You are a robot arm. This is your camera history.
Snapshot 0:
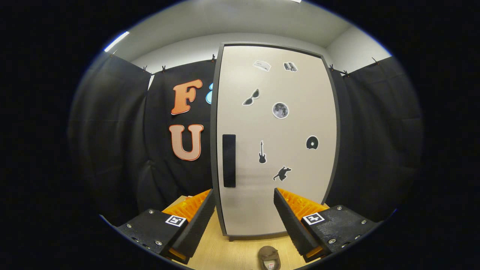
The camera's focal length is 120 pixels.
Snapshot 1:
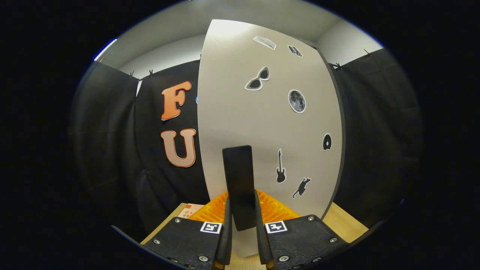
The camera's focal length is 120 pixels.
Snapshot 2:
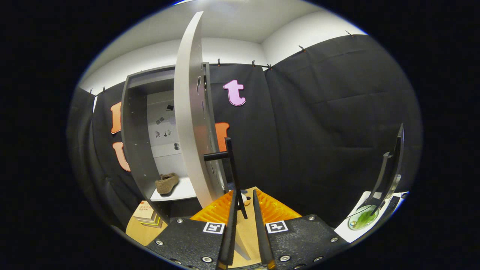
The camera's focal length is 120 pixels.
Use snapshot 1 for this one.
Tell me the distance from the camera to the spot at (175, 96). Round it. 72 cm.
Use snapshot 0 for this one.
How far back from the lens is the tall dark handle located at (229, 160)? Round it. Around 27 cm.
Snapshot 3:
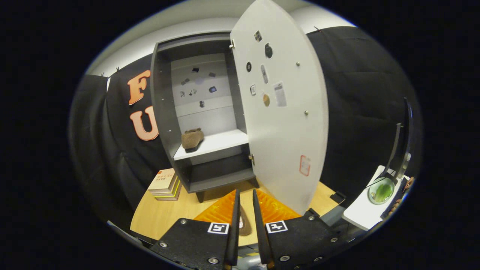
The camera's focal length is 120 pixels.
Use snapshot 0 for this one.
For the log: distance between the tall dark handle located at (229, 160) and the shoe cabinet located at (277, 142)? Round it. About 13 cm.
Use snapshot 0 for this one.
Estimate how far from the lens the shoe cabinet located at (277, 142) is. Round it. Maybe 29 cm.
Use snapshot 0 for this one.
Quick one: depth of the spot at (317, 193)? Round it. I'd estimate 31 cm.
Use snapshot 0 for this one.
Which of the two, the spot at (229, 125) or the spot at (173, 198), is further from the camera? The spot at (173, 198) lies farther out.
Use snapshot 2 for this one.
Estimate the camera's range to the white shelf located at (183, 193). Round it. 45 cm, roughly.
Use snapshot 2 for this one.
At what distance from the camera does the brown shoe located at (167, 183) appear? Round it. The camera is 42 cm from the brown shoe located at (167, 183).
